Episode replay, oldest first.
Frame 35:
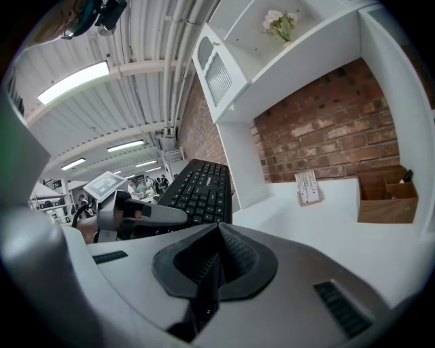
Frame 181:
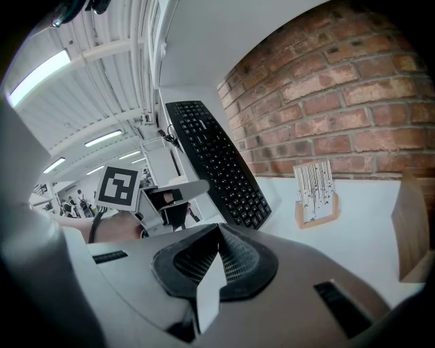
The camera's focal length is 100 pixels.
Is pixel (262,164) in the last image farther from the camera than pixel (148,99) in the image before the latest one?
no

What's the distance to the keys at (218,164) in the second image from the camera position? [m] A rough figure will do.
0.3

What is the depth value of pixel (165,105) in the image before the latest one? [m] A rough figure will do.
1.7

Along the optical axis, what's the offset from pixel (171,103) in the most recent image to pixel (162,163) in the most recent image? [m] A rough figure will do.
1.9

